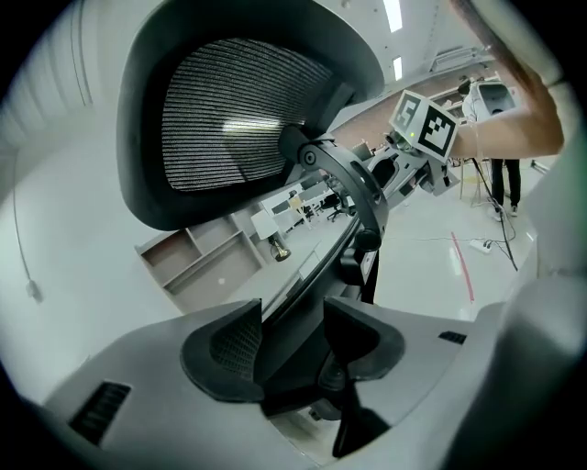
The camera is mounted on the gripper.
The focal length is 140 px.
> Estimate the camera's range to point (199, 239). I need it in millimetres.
about 778 millimetres
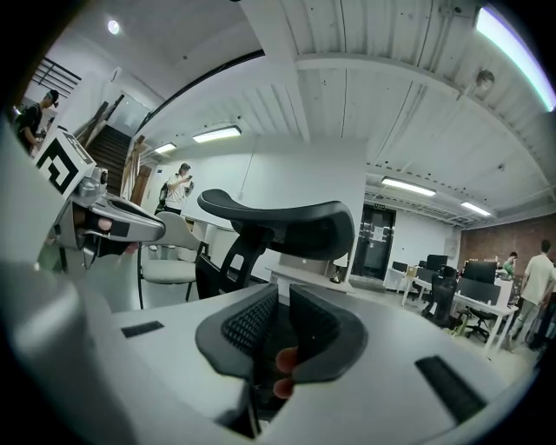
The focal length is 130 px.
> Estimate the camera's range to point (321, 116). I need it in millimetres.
about 1597 millimetres
